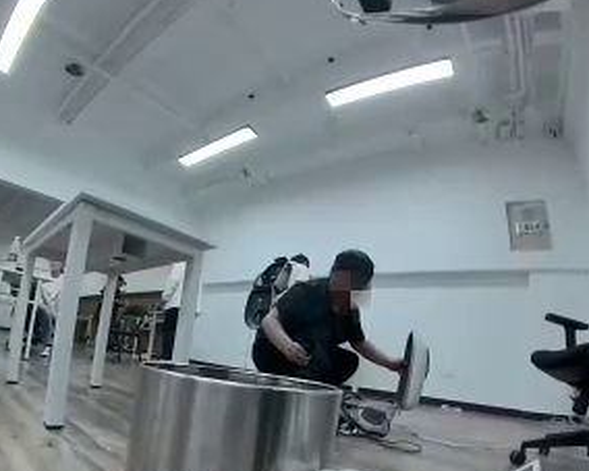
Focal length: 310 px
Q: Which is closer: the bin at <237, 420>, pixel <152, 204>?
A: the bin at <237, 420>
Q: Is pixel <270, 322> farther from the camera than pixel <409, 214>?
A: no
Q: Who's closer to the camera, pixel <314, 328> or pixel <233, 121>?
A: pixel <314, 328>
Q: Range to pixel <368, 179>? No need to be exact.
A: ~4.6 m
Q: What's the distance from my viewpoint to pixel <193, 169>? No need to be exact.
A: ~5.3 m
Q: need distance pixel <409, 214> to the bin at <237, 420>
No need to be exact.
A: ~4.2 m
